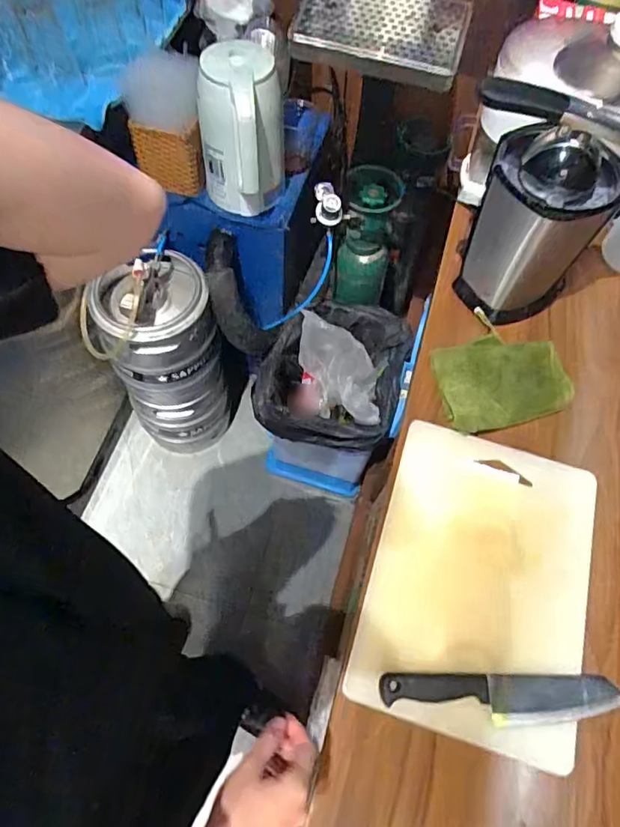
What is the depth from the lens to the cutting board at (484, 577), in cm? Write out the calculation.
Edge pixels: (527, 453), (453, 738)
Physical size parallel to the image plane ≈ 35.1 cm
Size in the image = sqrt((527 - 453)^2 + (738 - 453)^2) = 294 px
Focal length ≈ 540 px
Distance from the camera = focal length * physical size / size in the image = 540 * 35.1 / 294 = 64.5 cm
